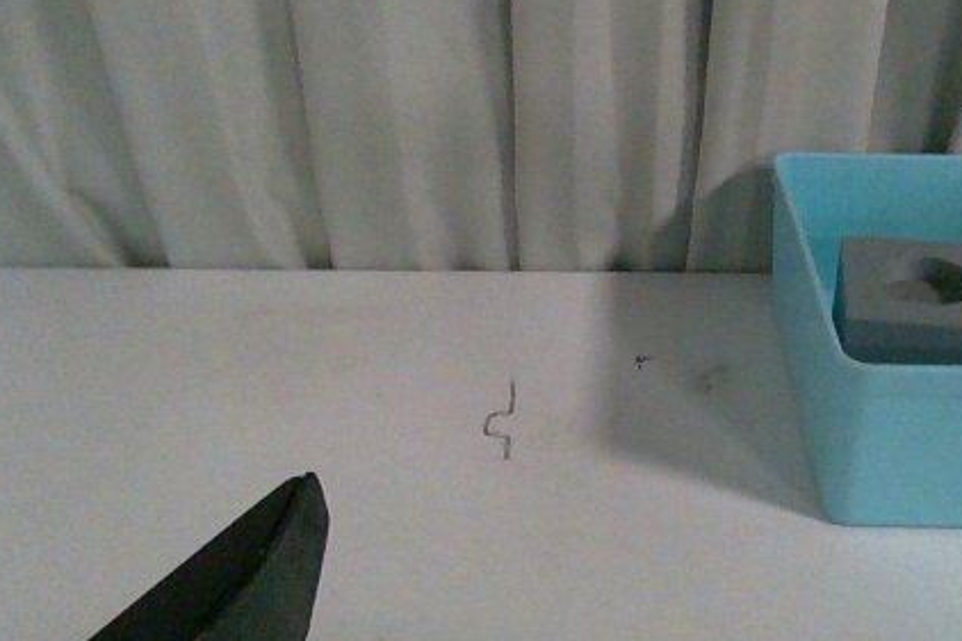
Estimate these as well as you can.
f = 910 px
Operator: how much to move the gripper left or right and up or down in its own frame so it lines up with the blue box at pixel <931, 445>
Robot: 145 mm right, 197 mm down
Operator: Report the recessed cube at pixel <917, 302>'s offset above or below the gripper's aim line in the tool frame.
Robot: 169 mm down
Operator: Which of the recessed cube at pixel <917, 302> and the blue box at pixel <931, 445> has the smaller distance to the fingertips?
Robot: The blue box
